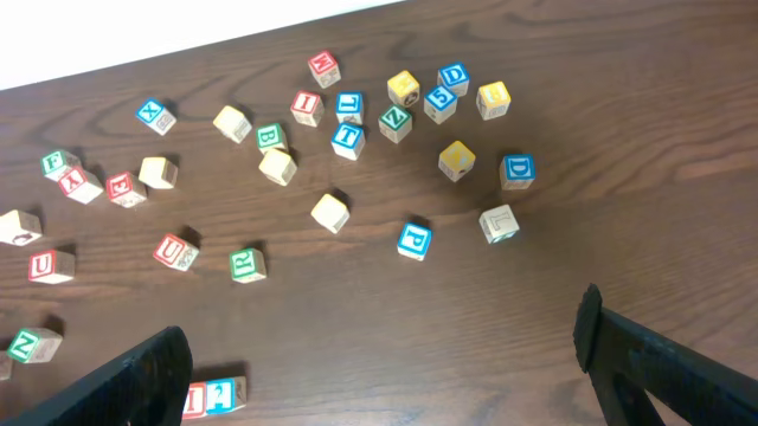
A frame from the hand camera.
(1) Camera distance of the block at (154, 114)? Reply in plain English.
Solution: 503 millimetres or so.
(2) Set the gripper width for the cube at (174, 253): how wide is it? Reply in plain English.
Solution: 41 millimetres, roughly.
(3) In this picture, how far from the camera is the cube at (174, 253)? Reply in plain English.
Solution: It's 437 millimetres away.
